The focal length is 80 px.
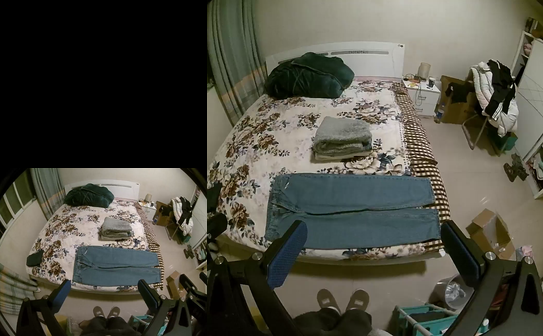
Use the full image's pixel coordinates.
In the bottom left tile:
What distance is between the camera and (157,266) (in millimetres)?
710

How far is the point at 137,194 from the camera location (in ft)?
4.875

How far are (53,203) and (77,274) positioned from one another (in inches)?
66.97

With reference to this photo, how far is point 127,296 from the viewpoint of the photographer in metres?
0.984

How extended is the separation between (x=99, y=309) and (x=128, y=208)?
1.738 m

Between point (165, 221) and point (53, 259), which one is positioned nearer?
point (53, 259)

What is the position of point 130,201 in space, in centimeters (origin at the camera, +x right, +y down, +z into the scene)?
(59.5, -114.4, 151.7)

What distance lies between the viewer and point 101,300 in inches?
37.86

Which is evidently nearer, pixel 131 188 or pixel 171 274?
pixel 171 274

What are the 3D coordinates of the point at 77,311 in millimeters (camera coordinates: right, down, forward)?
(-370, 818, 864)

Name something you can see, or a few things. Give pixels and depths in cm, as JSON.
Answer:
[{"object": "floral cover", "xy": [63, 229], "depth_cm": 101.5}, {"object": "dark green blanket", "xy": [90, 195], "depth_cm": 122.9}]

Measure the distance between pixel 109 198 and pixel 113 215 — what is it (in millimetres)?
502

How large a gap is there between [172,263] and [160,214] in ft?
4.010

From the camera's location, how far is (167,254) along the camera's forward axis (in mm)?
1357

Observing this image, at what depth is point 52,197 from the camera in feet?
3.969

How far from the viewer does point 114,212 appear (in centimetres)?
122.9

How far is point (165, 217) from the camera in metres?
1.509

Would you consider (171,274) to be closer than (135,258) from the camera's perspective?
No
